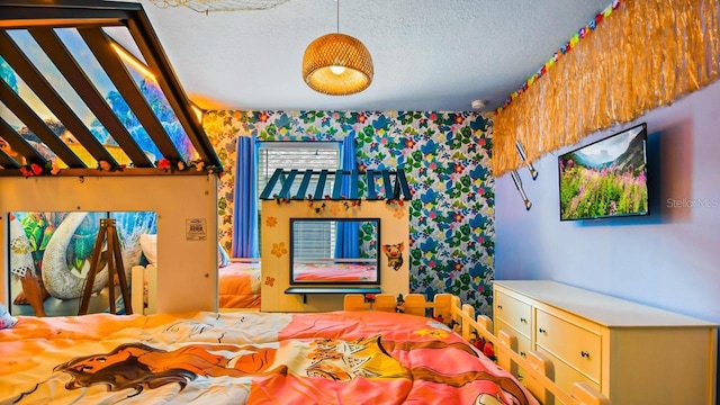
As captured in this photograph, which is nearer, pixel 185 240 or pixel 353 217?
pixel 185 240

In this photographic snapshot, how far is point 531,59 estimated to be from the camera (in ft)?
9.07

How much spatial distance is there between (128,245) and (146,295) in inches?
12.8

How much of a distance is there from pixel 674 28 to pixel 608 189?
0.85 metres

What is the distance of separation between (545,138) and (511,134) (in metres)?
0.70

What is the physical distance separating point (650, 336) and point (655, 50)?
139cm

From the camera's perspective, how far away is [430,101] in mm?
3688

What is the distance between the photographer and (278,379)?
956 mm

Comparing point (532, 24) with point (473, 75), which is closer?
point (532, 24)

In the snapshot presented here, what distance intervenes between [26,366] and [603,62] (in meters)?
3.09

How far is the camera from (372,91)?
11.1ft

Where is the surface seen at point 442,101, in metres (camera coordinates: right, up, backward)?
(0.89, 1.09, -3.70)

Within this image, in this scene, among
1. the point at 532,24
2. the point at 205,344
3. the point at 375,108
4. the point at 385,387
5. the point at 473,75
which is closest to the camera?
the point at 385,387

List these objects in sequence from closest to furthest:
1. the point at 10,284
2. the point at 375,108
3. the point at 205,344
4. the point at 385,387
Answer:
the point at 385,387, the point at 205,344, the point at 10,284, the point at 375,108

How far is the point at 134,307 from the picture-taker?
2080 mm

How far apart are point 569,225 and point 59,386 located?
2.92m

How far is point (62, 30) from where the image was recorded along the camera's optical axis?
2.28 m

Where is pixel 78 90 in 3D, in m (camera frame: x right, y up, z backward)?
(-1.25, 0.50, -1.52)

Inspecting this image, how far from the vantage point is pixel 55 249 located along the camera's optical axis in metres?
1.95

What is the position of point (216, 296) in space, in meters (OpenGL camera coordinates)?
(-0.76, -0.50, -1.82)

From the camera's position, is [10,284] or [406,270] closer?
[10,284]

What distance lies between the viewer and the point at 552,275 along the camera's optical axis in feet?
9.12

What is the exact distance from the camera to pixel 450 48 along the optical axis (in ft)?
8.50
